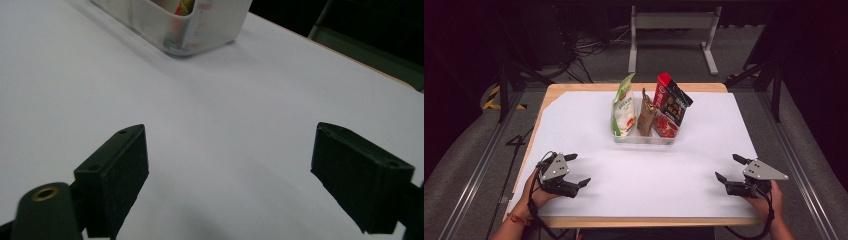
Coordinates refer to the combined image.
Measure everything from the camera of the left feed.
Between point x=269, y=211 and point x=337, y=85, which is nearer the lens?
Answer: point x=269, y=211
Need the farther of the bin at x=200, y=30 and point x=333, y=76 from the camera.
Answer: point x=333, y=76
At what distance from the camera does point x=247, y=87 appear? A rough figure will do.
Answer: 25 cm
What depth does the camera see point x=56, y=88 at? A rough figure will do.
Answer: 19 cm
